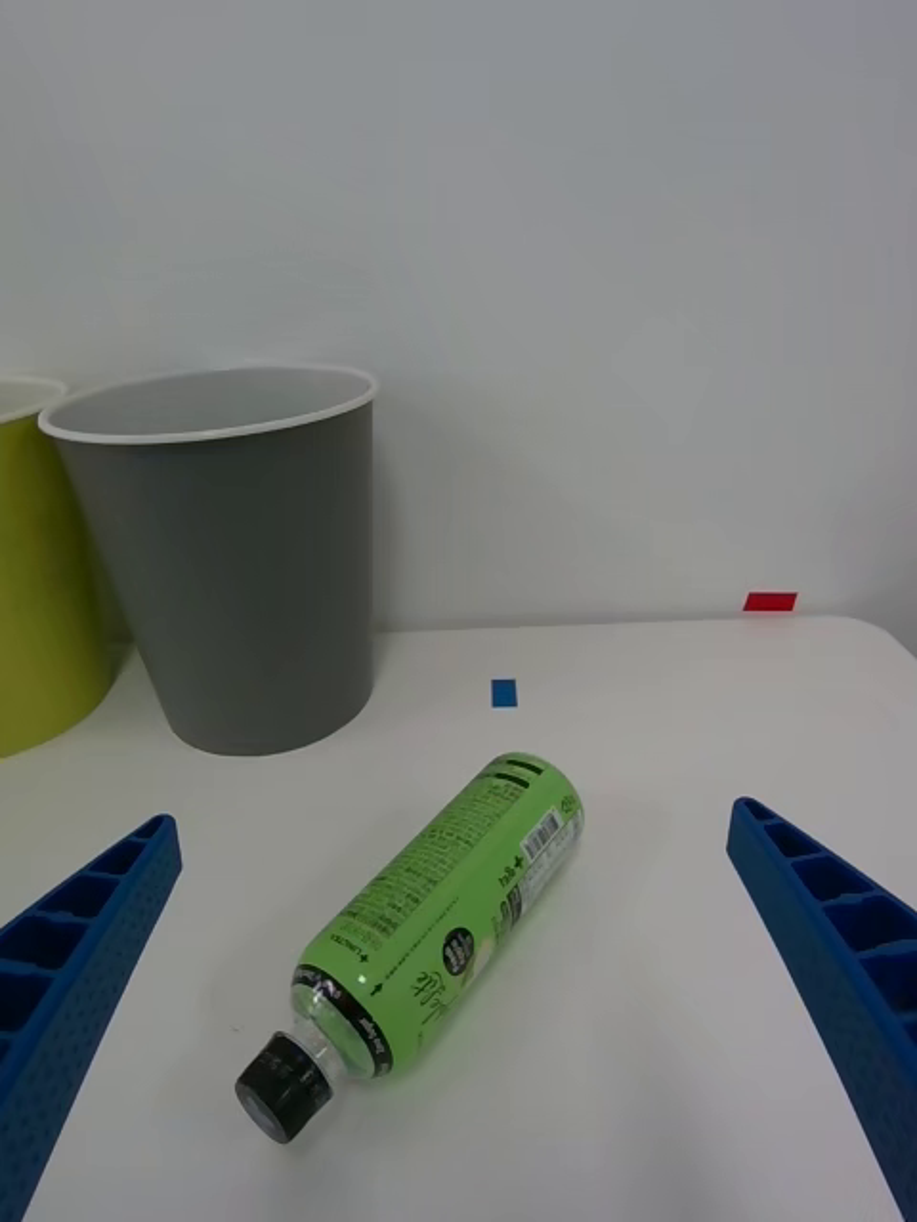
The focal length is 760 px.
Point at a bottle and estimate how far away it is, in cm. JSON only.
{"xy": [438, 917], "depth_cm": 32.0}
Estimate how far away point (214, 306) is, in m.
0.540
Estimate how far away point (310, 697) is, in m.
0.508
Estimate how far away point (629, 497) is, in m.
0.614
